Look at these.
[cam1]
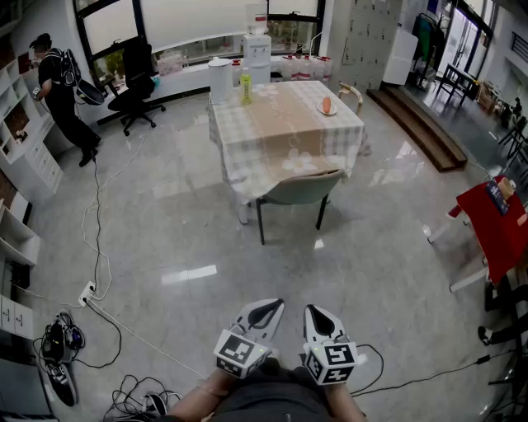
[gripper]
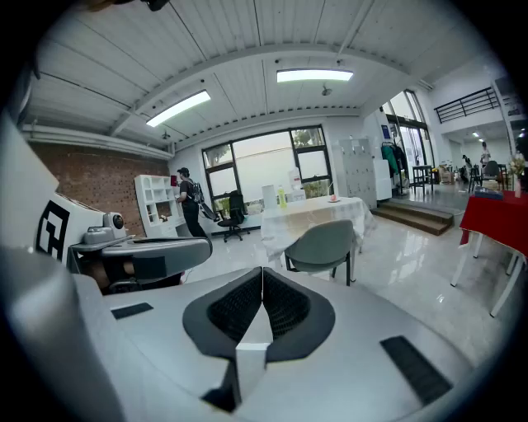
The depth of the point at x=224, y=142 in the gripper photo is 3.30 m.
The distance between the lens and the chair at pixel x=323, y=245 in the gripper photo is 0.61 m.
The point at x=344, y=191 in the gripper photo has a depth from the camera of 2.64 m.
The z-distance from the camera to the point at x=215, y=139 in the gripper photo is 3.07 m.
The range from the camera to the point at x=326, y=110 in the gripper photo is 2.58 m.
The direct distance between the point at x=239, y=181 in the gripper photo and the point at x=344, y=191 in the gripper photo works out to 2.78 m.
